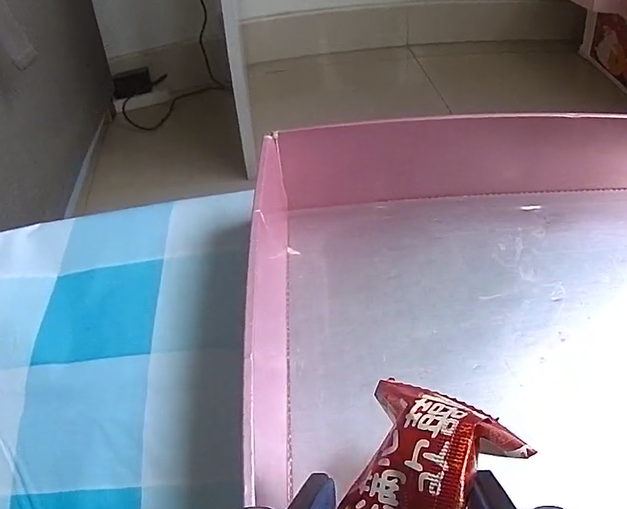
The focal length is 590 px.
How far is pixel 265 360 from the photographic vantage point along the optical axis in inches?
7.34

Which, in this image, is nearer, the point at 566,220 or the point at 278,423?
the point at 278,423

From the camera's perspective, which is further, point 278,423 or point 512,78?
point 512,78

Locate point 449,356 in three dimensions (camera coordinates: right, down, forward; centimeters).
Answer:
(5.0, 3.7, 21.1)

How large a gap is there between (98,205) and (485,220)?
679mm

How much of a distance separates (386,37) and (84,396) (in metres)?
1.070

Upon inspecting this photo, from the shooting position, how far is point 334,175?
0.267m

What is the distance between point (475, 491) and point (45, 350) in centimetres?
18.7

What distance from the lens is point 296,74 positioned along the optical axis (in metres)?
1.080

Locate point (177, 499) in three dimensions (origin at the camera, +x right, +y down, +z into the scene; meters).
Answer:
(-0.047, 0.079, 0.180)

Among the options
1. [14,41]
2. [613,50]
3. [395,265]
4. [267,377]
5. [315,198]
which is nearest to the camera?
[267,377]

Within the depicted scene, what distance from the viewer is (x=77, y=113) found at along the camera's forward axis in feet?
2.657

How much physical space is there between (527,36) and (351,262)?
3.640 feet

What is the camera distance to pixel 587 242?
0.810 feet

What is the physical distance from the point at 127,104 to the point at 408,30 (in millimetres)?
559

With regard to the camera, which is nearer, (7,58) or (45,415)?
(45,415)

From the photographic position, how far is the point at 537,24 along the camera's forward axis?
1.136m

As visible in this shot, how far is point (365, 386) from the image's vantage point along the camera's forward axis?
206mm

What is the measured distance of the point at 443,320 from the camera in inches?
8.80

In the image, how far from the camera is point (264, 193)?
0.230m

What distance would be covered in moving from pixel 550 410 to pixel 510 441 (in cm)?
6.2

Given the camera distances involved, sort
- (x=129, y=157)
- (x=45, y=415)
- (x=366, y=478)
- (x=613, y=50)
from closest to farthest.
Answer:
(x=366, y=478) → (x=45, y=415) → (x=129, y=157) → (x=613, y=50)

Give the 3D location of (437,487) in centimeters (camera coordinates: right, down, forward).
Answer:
(2.8, 5.4, 12.8)
